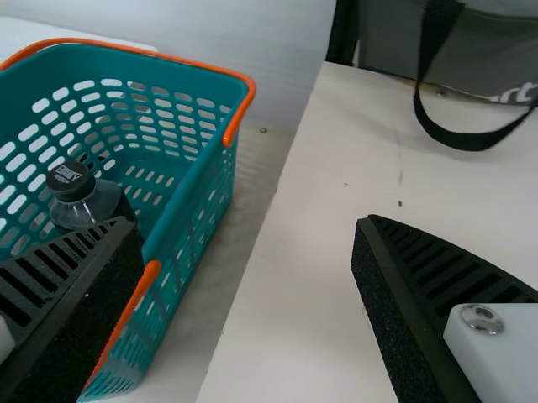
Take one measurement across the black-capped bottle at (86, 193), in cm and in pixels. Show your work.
Physical span ≈ 6.6 cm
Endpoints: (55, 198), (121, 189)
Span in pixels = √((121 − 55)² + (198 − 189)²) = 67 px
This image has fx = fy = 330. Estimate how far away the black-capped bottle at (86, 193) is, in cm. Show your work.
Depth = focal length × physical span ÷ span in pixels = 330 × 6.6 ÷ 67 = 32.5 cm
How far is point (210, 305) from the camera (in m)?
0.41
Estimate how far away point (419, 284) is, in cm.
8.4
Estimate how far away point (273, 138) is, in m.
0.59
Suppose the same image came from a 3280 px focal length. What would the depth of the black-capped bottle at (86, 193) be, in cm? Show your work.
Depth = focal length × physical span ÷ span in pixels = 3280 × 6.6 ÷ 67 = 323.1 cm
